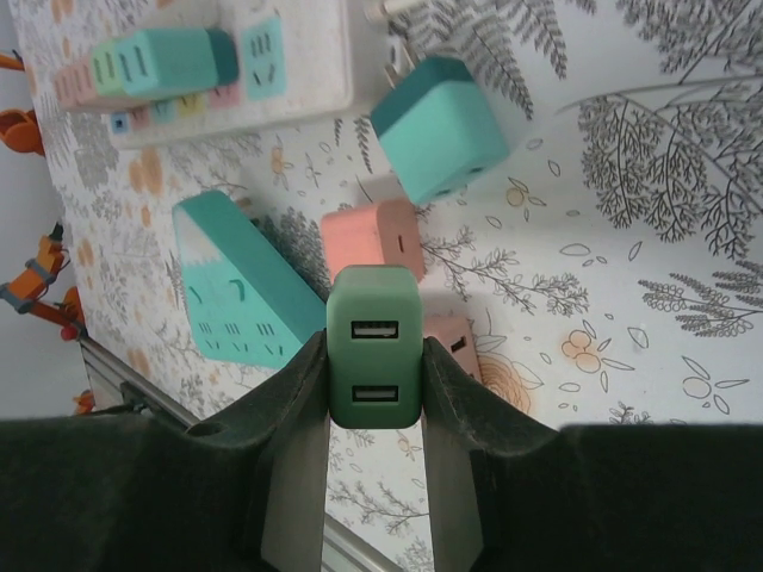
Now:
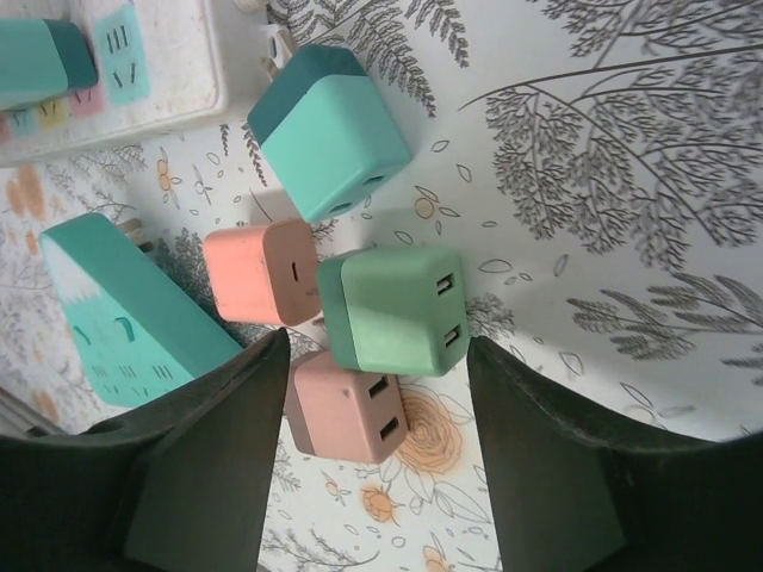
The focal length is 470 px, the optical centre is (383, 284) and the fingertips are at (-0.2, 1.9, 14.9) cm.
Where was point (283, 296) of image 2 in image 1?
[391, 262]
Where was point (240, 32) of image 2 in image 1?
[367, 42]
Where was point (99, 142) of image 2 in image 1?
[231, 130]
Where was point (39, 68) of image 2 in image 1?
[195, 67]
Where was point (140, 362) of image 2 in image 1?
[245, 320]
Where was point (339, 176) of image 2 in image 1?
[447, 165]
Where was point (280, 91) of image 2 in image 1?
[402, 92]
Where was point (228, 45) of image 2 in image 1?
[358, 53]
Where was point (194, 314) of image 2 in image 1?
[295, 281]
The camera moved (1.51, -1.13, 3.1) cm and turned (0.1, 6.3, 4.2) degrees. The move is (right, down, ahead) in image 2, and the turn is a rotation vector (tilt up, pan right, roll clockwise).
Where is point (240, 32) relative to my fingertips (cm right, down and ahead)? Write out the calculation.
In image 1: (367, 42)
Lens distortion: small
Corrected for the turn = (367, 42) rotated by (-0.1, -6.3, -4.2) degrees = (297, 44)
Parallax in x = 297 - 240 = 57 px
Pixels from centre = 297 - 383 = -86 px
Depth = (focal length * move right - pixels from centre * move ahead) / parallax = (470 * 1.51 - (-86) * 3.1) / 57 = (709.7 - (-266.6)) / 57 = 976.3 / 57 = 17.1 cm
Right of the camera = (x - centre x) * depth / focal length = (240 - 383) * 17.1 / 470 = -5.2 cm
Down from the camera = (y - centre y) * depth / focal length = (32 - 284) * 17.1 / 470 = -9.2 cm
Offset = (right, down, depth) - fingertips = (-5.2, -9.2, 17.1) - (-0.2, 1.9, 14.9) = (-5.0, -11.1, 2.2) cm
Between the fingers? no
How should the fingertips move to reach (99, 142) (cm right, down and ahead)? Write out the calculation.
In image 1: (231, 130)
Lens distortion: small
Corrected for the turn = (231, 130) rotated by (-0.1, -6.3, -4.2) degrees = (160, 138)
Parallax in x = 160 - 99 = 61 px
Pixels from centre = 160 - 383 = -223 px
Depth = (focal length * move right - pixels from centre * move ahead) / parallax = (470 * 1.51 - (-223) * 3.1) / 61 = (709.7 - (-691.3)) / 61 = 1401 / 61 = 23.0 cm
Right of the camera ~ -14.1 cm
Down from the camera ~ -7.0 cm
Offset = (right, down, depth) - fingertips = (-14.1, -7.0, 23.0) - (-0.2, 1.9, 14.9) = (-13.9, -8.9, 8.1) cm
Between the fingers? no
